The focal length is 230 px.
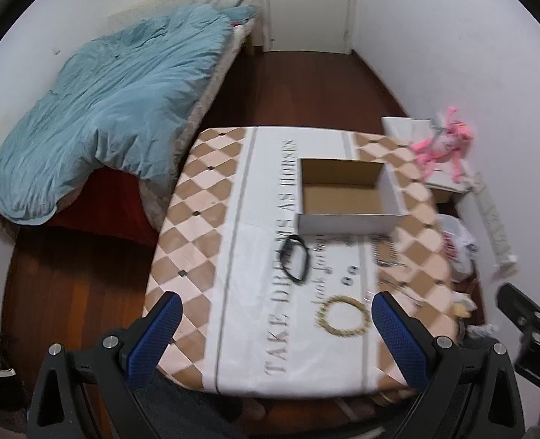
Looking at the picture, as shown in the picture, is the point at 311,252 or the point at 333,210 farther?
the point at 333,210

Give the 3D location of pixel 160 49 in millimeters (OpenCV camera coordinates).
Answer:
(-543, -846, 816)

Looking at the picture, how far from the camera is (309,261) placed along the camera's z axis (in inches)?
14.96

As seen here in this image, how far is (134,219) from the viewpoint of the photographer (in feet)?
1.917

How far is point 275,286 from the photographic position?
0.361 meters

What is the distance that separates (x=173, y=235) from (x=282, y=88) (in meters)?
1.511

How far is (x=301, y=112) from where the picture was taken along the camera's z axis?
4.409 feet

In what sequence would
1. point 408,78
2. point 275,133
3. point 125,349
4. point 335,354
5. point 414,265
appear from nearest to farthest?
point 125,349, point 335,354, point 414,265, point 275,133, point 408,78

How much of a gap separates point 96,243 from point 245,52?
2237 mm

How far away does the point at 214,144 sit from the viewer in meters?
0.544

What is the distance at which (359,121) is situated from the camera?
129.0cm

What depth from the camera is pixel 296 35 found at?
182.0 cm

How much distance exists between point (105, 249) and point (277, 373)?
3.346 feet

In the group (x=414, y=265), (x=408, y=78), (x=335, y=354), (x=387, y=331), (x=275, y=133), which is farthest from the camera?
(x=408, y=78)

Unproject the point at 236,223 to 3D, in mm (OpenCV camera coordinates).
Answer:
(-62, 8, 424)

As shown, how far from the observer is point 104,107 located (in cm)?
40.7

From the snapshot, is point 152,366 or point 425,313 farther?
point 425,313

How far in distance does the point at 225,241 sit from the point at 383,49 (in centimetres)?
188.5

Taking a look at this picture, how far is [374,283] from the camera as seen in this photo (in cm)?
35.2

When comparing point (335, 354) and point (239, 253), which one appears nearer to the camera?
point (335, 354)

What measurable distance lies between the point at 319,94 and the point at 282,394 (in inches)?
66.80

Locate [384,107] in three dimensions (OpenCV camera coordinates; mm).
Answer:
(824, -821, 1389)

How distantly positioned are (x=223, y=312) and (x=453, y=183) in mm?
1012
